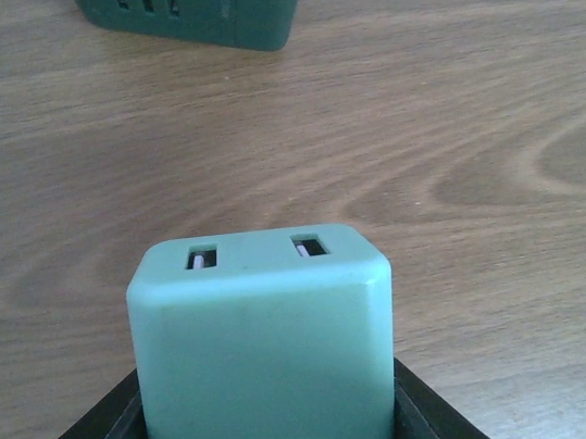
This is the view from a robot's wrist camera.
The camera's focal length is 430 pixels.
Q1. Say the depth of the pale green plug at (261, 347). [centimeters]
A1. 6.1

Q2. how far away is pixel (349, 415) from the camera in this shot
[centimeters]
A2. 6.5

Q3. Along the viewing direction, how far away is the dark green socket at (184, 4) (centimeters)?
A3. 10.6

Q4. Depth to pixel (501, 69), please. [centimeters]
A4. 14.0

